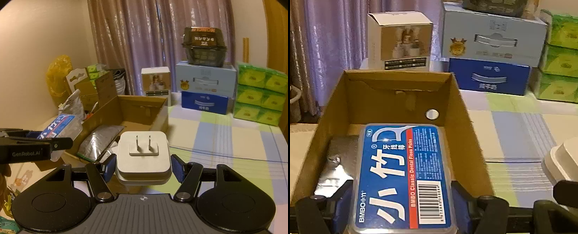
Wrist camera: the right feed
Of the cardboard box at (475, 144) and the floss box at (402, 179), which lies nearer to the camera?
the floss box
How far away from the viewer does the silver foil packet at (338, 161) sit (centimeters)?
33.3 centimeters
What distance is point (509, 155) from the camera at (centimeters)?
52.2 centimeters
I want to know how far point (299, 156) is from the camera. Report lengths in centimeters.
82.4 centimeters
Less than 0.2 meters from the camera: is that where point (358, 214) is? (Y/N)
Y
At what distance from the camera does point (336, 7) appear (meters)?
1.476 meters
